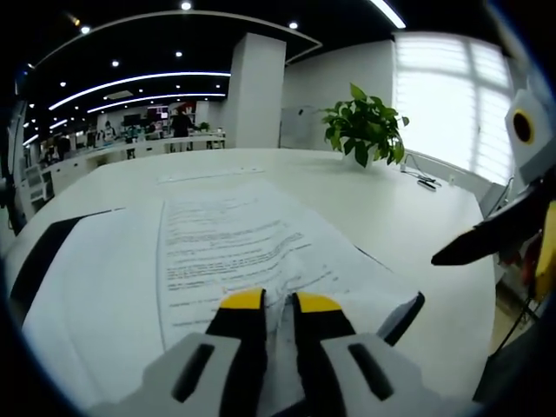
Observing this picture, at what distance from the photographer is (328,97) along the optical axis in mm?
2614

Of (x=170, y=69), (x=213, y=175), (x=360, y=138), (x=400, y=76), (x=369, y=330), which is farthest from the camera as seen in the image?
(x=170, y=69)

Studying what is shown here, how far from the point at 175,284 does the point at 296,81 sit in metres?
4.141

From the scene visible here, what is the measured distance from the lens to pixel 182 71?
3.266 meters

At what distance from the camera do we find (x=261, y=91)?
7.937ft

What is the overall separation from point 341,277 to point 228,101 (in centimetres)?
326.8

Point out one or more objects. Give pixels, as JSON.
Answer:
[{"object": "potted plant", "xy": [364, 126]}]

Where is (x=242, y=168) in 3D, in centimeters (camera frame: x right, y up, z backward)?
(-10.6, 11.3, -51.1)

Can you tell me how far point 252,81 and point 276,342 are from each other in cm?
299.8

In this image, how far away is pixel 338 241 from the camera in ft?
0.617

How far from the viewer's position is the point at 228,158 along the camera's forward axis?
0.682m

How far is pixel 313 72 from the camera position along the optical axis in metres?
2.780

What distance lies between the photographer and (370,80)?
1909 millimetres

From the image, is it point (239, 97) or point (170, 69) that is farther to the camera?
point (170, 69)

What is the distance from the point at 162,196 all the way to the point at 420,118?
2504 mm

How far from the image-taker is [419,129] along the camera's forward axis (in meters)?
1.574

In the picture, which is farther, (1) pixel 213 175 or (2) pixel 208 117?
(2) pixel 208 117

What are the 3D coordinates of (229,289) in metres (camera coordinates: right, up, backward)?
(-0.036, -0.059, -0.119)
